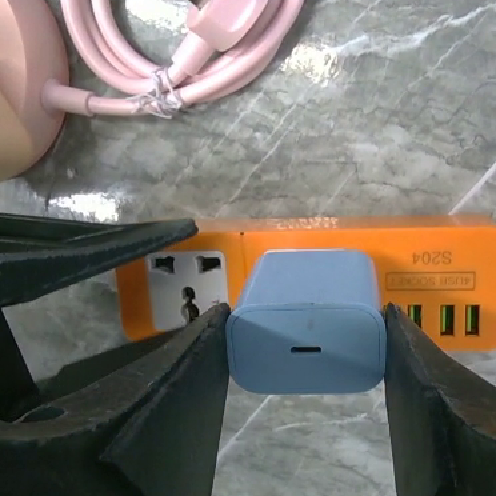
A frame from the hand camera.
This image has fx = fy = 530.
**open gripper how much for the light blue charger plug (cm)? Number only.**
4.1

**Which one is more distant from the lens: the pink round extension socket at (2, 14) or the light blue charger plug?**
pink round extension socket

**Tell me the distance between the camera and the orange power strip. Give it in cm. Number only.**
19.7

